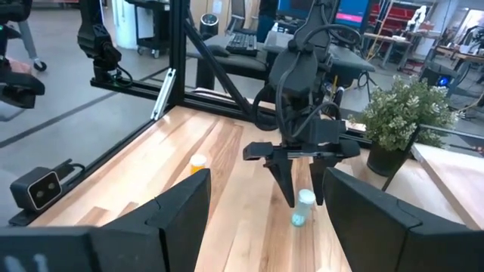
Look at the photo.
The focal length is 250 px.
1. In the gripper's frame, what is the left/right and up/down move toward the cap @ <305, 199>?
Right by 0.082 m, down by 0.165 m
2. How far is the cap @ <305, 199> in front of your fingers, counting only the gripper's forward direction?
0.223 m
